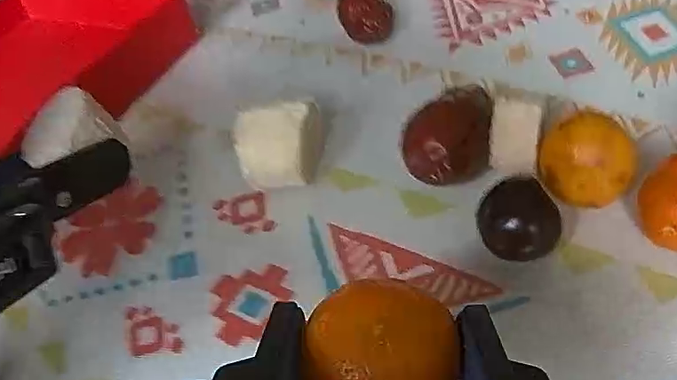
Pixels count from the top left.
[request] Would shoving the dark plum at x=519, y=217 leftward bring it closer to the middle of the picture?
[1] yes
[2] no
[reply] [1] yes
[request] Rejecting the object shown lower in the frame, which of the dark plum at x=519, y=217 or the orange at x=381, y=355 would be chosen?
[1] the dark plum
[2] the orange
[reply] [1] the dark plum
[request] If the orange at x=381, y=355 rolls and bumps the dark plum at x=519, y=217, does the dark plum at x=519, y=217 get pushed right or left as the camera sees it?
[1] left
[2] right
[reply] [2] right
